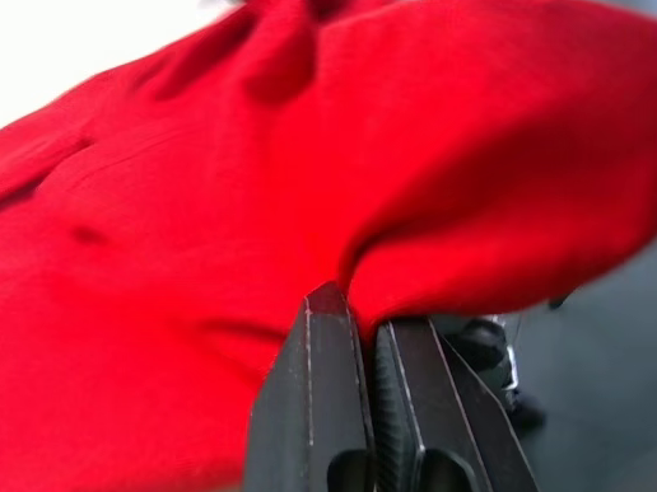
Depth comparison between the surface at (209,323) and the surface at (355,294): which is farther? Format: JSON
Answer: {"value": "surface at (209,323)"}
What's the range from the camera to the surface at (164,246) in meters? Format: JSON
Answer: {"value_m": 0.119}
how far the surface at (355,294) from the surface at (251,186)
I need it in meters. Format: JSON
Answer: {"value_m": 0.047}
